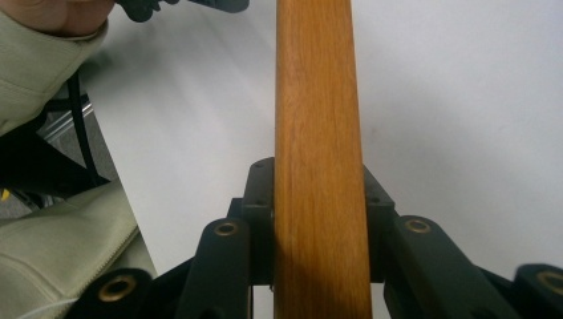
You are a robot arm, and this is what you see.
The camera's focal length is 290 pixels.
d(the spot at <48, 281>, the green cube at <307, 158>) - not in this picture
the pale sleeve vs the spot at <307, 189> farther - the pale sleeve
